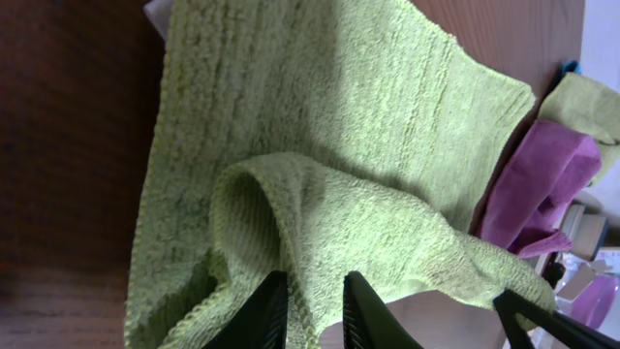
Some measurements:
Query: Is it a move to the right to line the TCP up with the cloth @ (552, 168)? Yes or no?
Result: Yes.
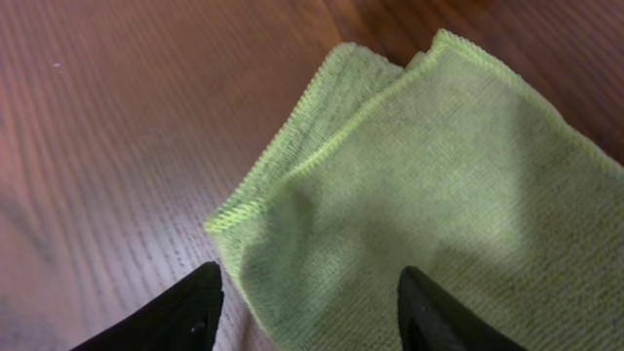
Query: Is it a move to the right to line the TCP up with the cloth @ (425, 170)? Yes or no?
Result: Yes.
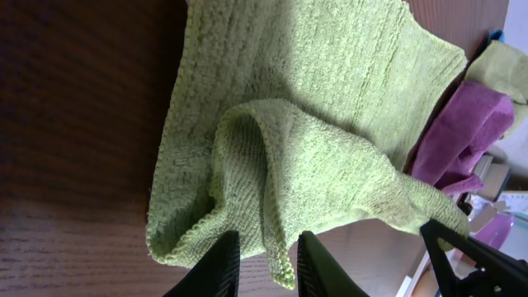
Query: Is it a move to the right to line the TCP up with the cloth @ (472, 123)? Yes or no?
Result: Yes.
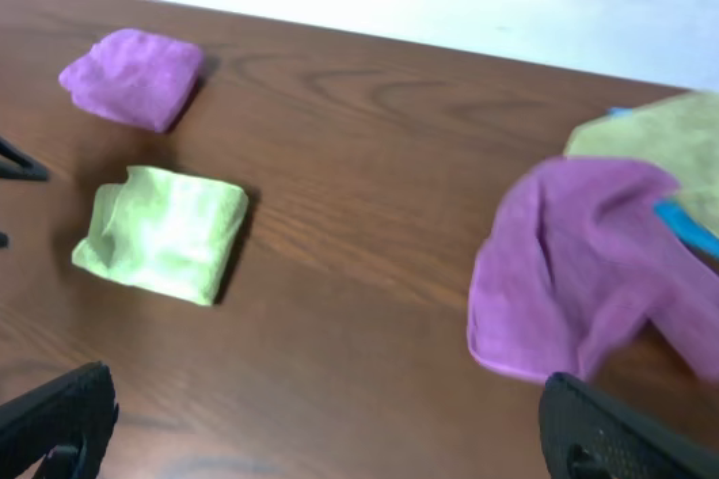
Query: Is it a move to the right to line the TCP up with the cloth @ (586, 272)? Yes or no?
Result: Yes.
